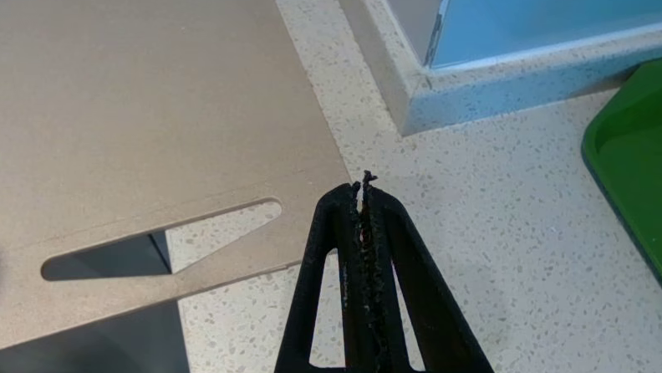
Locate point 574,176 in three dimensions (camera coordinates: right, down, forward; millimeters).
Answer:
(164, -6, 367)

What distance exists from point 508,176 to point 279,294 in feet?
0.563

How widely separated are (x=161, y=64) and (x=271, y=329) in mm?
219

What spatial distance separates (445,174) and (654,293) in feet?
0.470

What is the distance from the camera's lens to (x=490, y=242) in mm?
336

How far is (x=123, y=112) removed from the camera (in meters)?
0.379

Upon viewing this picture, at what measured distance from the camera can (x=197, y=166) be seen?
1.166 ft

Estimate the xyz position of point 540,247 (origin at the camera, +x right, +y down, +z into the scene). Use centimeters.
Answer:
(13.1, 3.9, 33.6)

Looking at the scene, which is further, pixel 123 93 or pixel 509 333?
pixel 123 93

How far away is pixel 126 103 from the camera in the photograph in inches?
15.09

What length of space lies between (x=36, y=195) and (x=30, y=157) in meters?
0.032

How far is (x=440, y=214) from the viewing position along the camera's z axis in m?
0.344

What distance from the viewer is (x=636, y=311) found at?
12.47 inches

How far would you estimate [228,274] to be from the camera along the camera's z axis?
0.317 m

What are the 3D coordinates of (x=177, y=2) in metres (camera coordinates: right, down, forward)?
(-0.124, -0.149, 0.440)

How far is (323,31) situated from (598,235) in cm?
24.7

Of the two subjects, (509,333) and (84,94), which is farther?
(84,94)

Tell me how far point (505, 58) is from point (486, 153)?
0.207 feet

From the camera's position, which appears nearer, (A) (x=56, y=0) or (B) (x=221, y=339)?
(B) (x=221, y=339)

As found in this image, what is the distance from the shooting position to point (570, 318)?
312mm

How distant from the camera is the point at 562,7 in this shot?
1.114 ft
